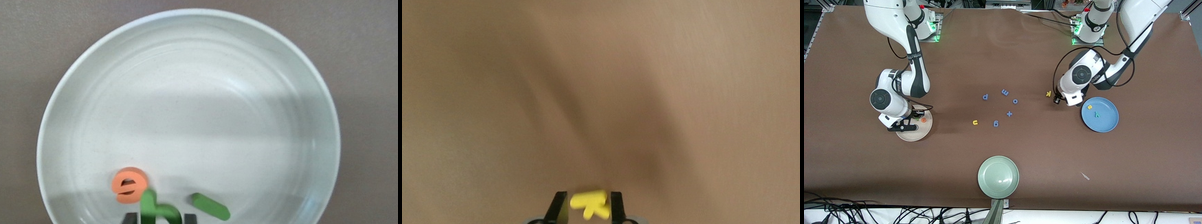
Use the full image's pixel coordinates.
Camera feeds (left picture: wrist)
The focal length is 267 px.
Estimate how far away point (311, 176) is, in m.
0.190
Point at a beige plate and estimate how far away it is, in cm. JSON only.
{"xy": [232, 105], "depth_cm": 18.5}
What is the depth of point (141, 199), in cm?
16.2
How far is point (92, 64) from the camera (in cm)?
15.6
